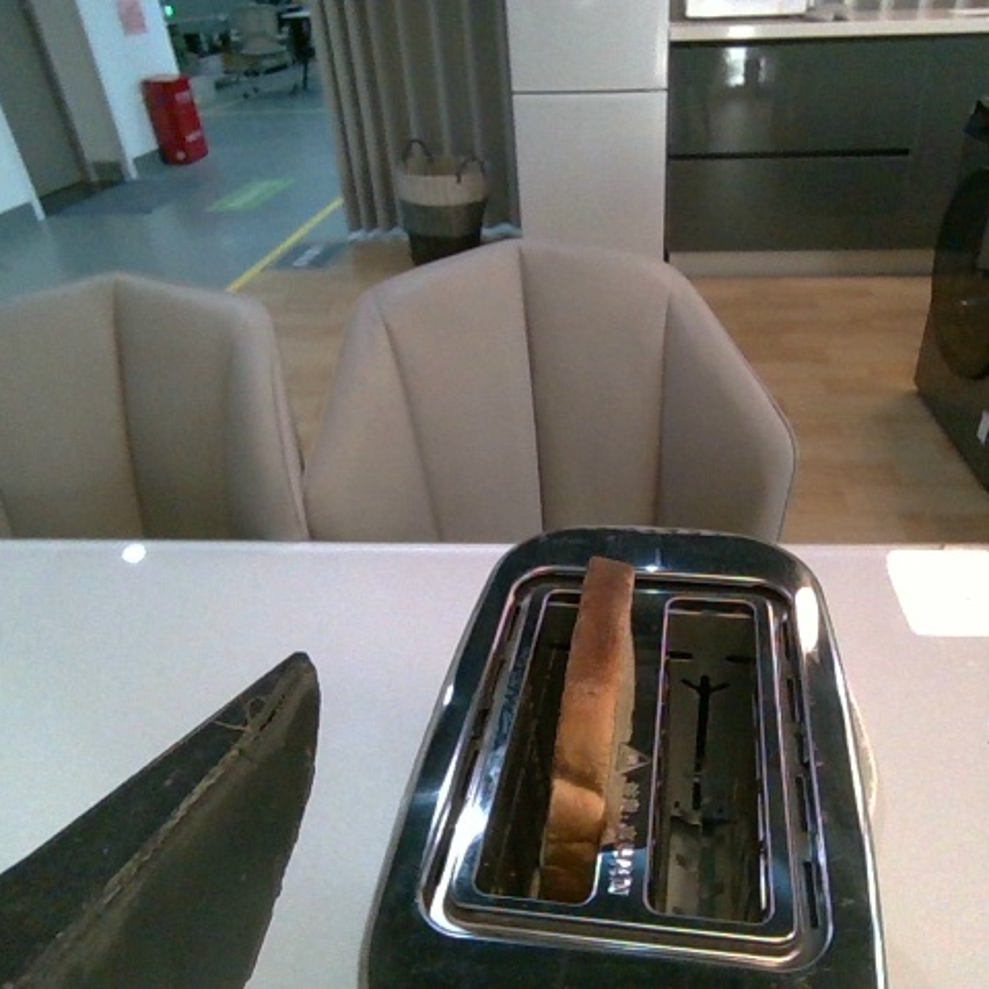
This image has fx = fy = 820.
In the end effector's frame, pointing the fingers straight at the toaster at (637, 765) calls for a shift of 0.8cm right and 14.1cm down.
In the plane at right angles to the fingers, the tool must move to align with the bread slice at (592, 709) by 0.7cm left and 11.7cm down.
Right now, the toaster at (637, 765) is 18.3cm from the gripper tips.
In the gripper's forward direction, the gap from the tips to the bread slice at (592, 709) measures 11.7cm.
